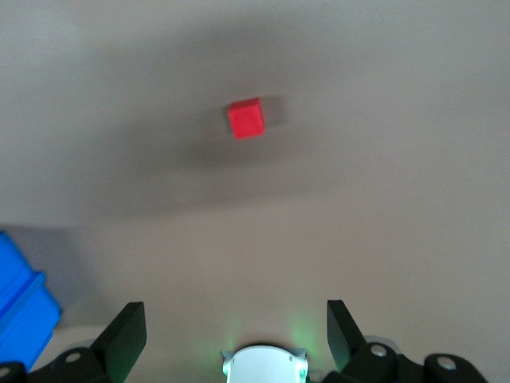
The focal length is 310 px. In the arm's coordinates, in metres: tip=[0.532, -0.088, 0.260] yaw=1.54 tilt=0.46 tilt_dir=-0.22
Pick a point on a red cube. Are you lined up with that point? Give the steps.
Red cube: pixel (245, 113)
Spot straight below the gripper: (264, 131)
Gap right in the picture ≈ -0.023 m
Gap up in the picture ≈ 0.023 m
Picture right, in the arm's axes = (cos(yaw), sin(yaw)) = (cos(1.54), sin(1.54)) = (0.031, 1.000)
Picture up, in the arm's axes = (-sin(yaw), cos(yaw)) = (-1.000, 0.031)
Move = gap right × picture right + gap up × picture up = -0.023 × (0.031, 1.000) + 0.023 × (-1.000, 0.031) = (-0.024, -0.022) m
New position = tip + move = (0.532, -0.088) + (-0.024, -0.022) = (0.508, -0.110) m
Distance to move = √((-0.024)² + (-0.022)²) = 0.033 m
Lined up (within 0.02 m)? 0.033 ≥ 0.02, so no
